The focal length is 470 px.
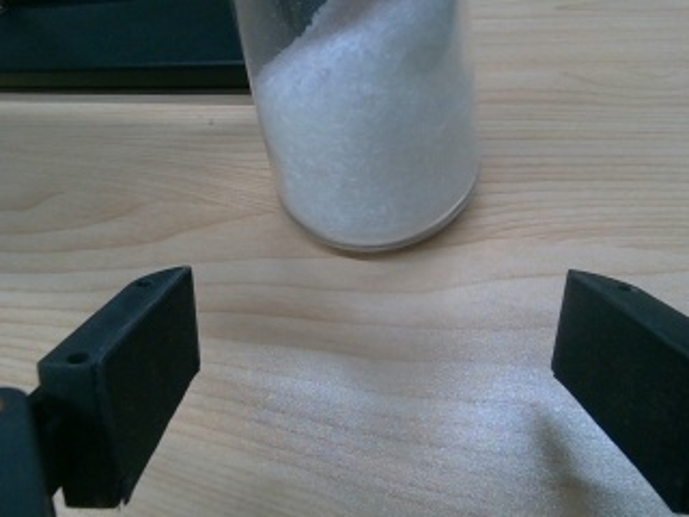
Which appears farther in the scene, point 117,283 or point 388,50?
point 117,283

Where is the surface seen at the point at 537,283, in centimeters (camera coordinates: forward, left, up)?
(15.6, -6.4, -0.8)

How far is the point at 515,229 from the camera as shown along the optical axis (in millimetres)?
172

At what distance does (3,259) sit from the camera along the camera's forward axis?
20.0 centimetres

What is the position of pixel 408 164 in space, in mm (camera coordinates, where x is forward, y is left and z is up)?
(144, -19, 29)

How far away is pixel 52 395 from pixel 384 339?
102 millimetres

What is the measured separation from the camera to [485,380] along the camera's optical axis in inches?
5.42

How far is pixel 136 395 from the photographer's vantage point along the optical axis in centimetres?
7.3

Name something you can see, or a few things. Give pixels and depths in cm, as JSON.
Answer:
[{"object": "white-filled jar", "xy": [364, 119], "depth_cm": 13.3}]

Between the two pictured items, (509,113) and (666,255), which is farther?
(509,113)

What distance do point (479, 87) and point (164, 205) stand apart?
161 millimetres

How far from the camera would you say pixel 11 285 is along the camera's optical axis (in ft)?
0.620

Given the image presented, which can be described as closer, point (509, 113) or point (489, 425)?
point (489, 425)

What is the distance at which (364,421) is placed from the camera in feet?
0.441

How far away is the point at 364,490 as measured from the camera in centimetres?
12.3

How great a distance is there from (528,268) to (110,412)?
0.447ft

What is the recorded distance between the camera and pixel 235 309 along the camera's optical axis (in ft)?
0.545

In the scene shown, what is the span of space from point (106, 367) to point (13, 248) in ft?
0.589
